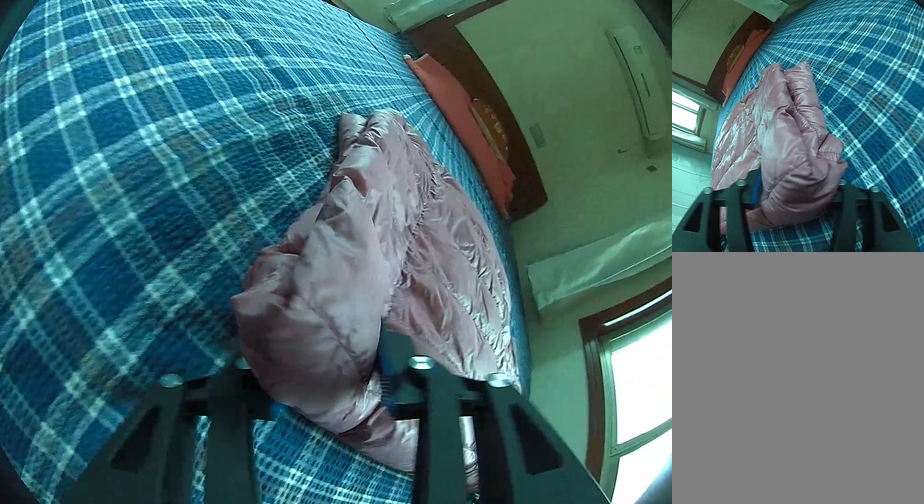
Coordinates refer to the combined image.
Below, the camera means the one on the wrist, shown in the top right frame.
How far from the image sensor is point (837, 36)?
0.167 m

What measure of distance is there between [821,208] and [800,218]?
1.9cm

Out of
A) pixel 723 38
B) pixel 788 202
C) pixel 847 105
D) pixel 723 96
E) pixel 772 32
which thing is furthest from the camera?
pixel 723 96

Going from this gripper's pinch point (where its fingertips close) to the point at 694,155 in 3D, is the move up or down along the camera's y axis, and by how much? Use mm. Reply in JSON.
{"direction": "down", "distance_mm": 567}

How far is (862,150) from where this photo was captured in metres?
0.092

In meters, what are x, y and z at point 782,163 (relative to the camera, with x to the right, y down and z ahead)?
(-0.009, 0.023, 0.072)

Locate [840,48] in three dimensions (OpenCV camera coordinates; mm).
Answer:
(69, -124, 153)

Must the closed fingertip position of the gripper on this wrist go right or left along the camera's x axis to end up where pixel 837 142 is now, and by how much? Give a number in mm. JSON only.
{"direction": "right", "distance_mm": 40}

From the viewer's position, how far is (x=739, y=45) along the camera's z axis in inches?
37.84

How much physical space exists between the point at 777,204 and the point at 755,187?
21 millimetres

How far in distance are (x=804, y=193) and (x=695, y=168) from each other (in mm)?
2619

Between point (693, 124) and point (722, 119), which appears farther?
point (693, 124)

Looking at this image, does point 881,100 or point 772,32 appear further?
point 772,32

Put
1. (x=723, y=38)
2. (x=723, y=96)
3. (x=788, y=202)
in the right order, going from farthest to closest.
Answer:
1. (x=723, y=96)
2. (x=723, y=38)
3. (x=788, y=202)

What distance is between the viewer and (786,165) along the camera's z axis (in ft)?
0.229

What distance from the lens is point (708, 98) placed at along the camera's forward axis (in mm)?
1368

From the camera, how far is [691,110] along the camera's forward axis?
5.067ft

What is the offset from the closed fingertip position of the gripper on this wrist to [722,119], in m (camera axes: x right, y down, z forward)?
(-0.670, -0.100, 0.794)

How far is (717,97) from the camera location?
148.2cm

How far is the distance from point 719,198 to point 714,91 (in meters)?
1.890

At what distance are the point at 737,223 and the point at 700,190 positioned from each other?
242.8 centimetres

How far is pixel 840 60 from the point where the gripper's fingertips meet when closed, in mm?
150

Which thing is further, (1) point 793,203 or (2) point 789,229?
(2) point 789,229

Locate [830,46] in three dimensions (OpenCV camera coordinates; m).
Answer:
(0.059, -0.139, 0.171)

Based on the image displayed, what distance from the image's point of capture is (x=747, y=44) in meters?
0.957

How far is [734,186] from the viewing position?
0.069 meters

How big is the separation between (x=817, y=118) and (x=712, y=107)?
184.2 centimetres
